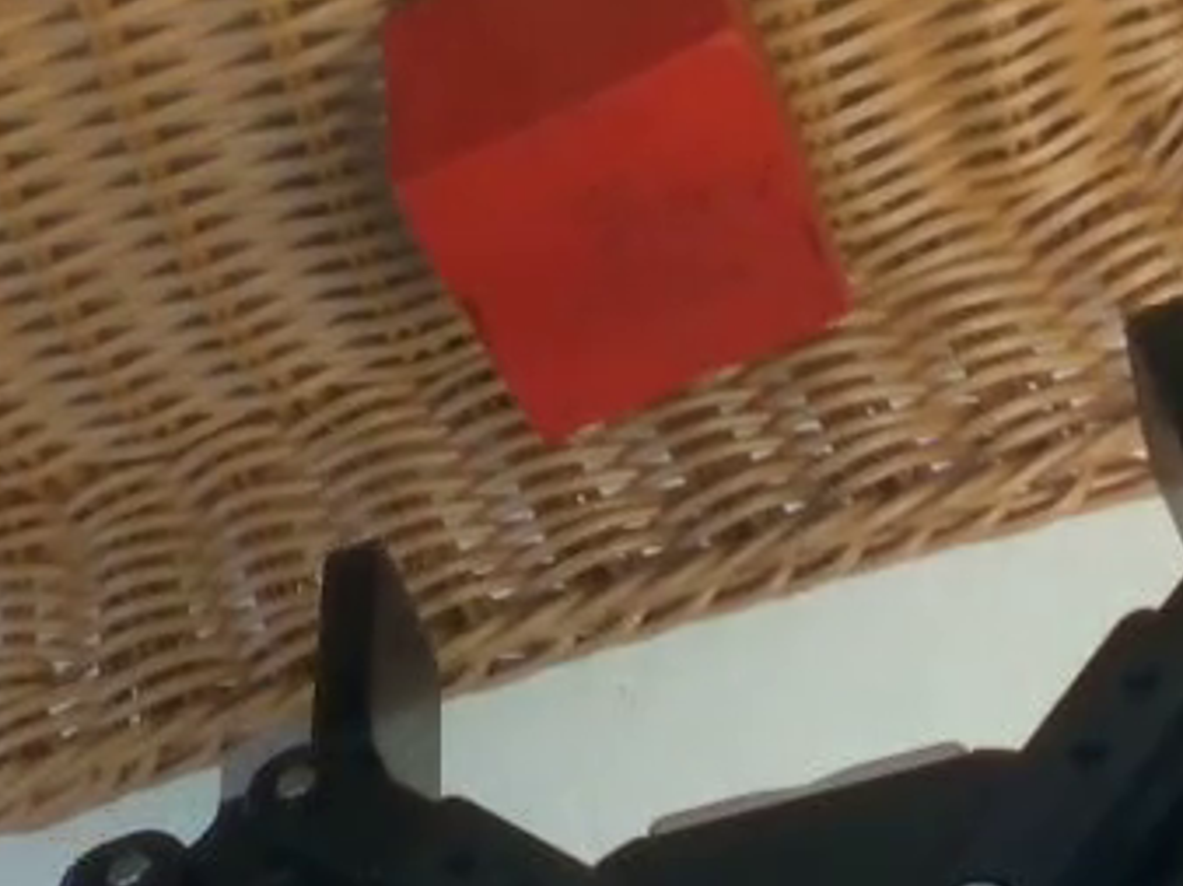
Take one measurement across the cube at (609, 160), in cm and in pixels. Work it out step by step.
Real size ≈ 5.1 cm
Edge pixels: (415, 238), (776, 94)
Size in pixels = √((776 − 415)² + (238 − 94)²) = 389 px
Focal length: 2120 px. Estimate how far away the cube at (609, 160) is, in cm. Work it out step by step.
Depth = focal length × real size / size in pixels = 2120 × 5.1 / 389 = 27.8 cm
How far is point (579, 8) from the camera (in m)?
0.294
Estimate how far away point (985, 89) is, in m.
0.338
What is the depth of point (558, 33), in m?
0.292
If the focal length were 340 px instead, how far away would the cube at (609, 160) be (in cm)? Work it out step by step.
Depth = focal length × real size / size in pixels = 340 × 5.1 / 389 = 4.5 cm
